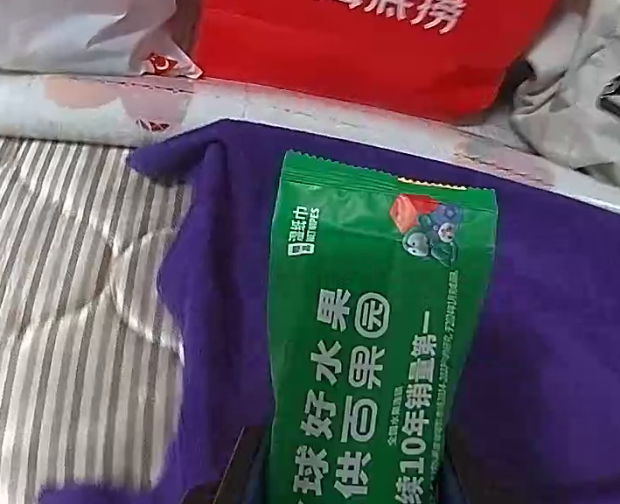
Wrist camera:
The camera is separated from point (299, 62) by 35.4cm.
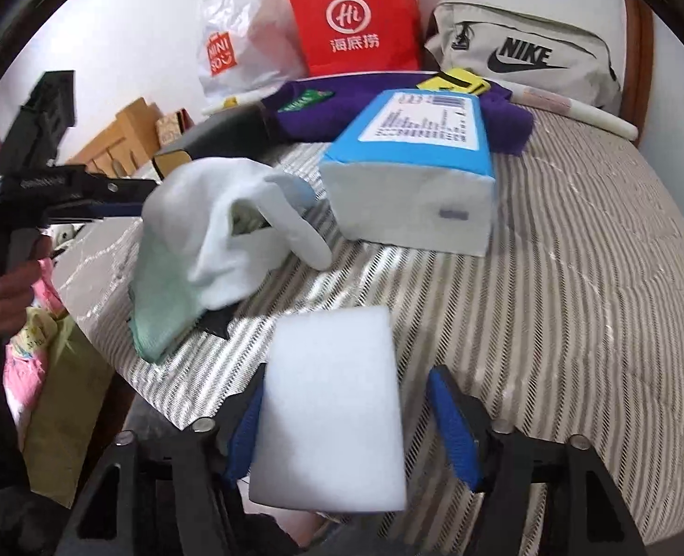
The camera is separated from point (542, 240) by 15.6cm.
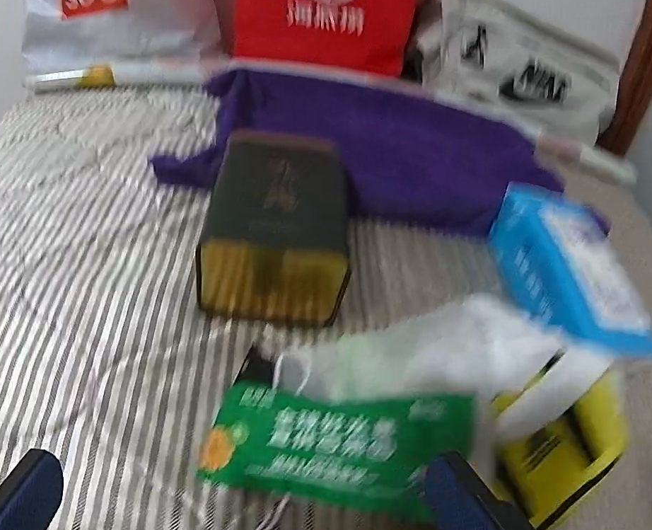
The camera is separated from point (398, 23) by 51.0cm.
